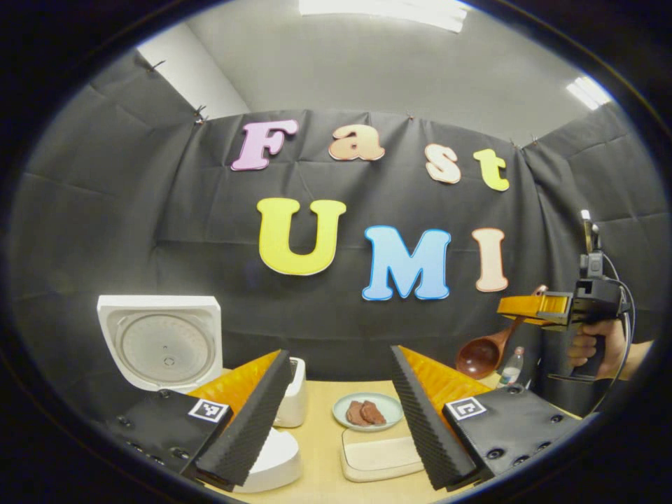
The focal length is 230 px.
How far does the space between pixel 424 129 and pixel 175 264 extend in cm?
144.5

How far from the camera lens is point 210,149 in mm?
932

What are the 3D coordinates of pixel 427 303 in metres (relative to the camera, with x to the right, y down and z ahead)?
(0.375, 0.239, 0.840)

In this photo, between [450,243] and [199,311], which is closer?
[199,311]

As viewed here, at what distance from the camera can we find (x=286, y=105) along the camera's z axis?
2.272 metres

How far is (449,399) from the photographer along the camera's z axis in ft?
0.234

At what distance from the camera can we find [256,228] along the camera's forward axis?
87.6 centimetres

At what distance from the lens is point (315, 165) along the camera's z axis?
931 millimetres

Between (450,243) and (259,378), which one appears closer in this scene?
(259,378)

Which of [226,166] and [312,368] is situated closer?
[312,368]

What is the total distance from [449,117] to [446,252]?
2427mm

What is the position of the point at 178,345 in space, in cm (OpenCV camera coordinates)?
(-31.7, 21.2, 33.0)

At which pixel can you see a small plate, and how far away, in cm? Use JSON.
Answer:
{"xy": [368, 411], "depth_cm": 50.5}

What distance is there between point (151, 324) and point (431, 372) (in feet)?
1.414

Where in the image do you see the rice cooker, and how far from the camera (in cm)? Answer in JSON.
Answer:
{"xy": [168, 350], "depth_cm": 30.9}

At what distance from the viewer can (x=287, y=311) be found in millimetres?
836

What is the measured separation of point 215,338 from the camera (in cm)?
39.4

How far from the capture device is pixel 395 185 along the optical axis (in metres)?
0.915

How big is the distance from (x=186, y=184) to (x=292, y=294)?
0.812 meters
